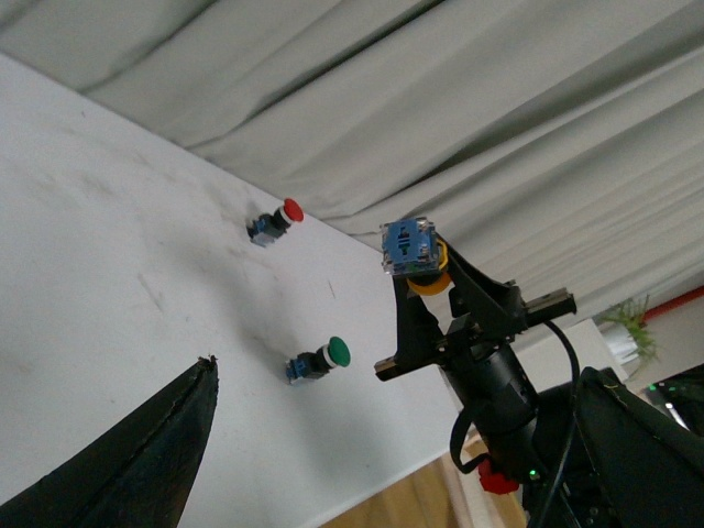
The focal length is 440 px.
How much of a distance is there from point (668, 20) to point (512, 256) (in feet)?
1.959

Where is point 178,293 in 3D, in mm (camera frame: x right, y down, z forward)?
(-174, 23, 439)

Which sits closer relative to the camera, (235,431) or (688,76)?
(235,431)

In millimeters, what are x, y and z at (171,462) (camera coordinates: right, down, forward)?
(-33, 35, 80)

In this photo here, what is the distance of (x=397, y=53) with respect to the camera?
0.516m

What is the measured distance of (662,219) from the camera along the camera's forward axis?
1.364m

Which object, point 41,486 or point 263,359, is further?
point 263,359

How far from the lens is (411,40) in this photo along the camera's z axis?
504 mm

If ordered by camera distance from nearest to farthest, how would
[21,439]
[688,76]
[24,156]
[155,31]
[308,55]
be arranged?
1. [21,439]
2. [24,156]
3. [155,31]
4. [308,55]
5. [688,76]

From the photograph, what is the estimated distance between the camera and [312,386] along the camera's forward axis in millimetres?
556

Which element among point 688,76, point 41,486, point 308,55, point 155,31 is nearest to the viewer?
point 41,486

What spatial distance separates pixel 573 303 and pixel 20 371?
37.2cm

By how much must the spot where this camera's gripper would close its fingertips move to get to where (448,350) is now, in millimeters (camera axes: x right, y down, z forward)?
(64, 39, 230)

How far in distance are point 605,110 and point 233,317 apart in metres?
0.718

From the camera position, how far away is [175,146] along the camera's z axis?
564 millimetres

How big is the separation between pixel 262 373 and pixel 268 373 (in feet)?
0.036

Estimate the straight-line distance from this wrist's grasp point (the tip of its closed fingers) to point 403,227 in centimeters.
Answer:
17.7

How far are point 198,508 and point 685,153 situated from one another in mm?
1140

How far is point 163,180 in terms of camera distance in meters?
0.507

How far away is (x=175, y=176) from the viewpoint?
532mm

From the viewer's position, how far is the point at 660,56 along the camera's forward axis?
69.4 cm

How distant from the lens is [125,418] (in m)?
0.077

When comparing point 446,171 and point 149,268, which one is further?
point 446,171

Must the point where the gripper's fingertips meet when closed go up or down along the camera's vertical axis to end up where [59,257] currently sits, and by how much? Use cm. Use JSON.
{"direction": "up", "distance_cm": 3.1}

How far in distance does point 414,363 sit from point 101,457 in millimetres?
297

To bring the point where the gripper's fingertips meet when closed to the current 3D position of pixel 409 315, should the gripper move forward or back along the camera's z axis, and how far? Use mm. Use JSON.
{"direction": "forward", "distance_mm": 240}

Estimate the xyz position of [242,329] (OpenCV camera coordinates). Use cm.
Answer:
(-12.4, 6.7, 49.6)
